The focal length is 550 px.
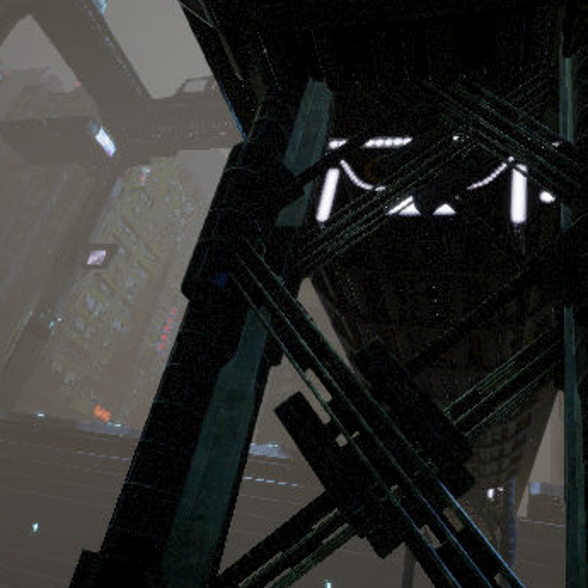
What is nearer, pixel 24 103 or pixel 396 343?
pixel 396 343

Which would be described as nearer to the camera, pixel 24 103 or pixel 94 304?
pixel 94 304

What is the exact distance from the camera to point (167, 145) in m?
52.2

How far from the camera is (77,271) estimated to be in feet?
167

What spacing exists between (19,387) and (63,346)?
20322 millimetres

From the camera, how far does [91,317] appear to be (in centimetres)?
6908

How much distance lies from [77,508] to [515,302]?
1313 inches

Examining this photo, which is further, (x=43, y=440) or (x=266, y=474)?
(x=43, y=440)

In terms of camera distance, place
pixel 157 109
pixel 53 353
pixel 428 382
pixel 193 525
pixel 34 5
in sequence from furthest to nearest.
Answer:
pixel 53 353 > pixel 157 109 > pixel 34 5 > pixel 428 382 > pixel 193 525

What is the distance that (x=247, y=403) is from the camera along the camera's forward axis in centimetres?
419

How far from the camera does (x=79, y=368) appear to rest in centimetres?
6750

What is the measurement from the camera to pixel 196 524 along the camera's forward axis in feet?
12.4

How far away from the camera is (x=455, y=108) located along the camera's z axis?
4.34 metres

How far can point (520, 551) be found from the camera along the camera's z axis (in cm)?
2519

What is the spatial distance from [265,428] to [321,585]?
1675 centimetres

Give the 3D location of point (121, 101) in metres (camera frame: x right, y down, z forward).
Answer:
(-14.88, -16.81, 49.45)

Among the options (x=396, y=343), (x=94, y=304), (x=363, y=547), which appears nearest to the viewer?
(x=396, y=343)

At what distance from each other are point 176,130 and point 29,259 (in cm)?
2587

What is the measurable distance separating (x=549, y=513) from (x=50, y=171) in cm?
6531

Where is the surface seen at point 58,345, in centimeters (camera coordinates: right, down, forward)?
(-2639, 591, 6384)

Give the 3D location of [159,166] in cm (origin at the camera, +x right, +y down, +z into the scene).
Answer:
(-1886, -1809, 7977)

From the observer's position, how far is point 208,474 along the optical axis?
13.0ft

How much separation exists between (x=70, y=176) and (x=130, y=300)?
689 inches
